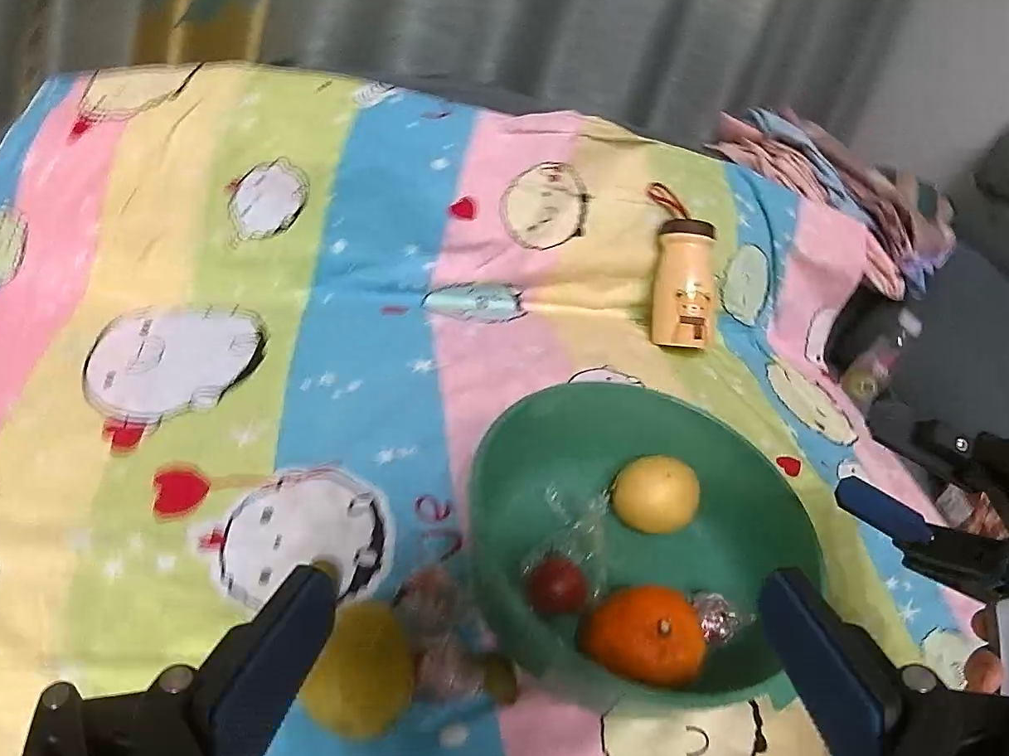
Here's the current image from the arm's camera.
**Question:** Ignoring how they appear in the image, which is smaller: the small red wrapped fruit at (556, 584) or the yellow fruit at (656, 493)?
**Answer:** the small red wrapped fruit

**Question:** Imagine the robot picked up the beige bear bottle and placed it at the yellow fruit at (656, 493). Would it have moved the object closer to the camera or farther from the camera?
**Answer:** closer

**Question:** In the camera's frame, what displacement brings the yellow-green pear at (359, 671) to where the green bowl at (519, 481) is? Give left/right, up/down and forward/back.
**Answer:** 58 millimetres to the right, 66 millimetres up and 132 millimetres forward

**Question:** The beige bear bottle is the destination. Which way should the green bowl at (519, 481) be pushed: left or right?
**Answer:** right

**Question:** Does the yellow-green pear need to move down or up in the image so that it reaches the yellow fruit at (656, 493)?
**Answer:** up

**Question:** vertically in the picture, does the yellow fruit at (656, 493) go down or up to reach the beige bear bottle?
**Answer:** up

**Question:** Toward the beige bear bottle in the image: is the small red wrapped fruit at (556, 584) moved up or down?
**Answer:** up

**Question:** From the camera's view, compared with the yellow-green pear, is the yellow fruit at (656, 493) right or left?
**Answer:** right

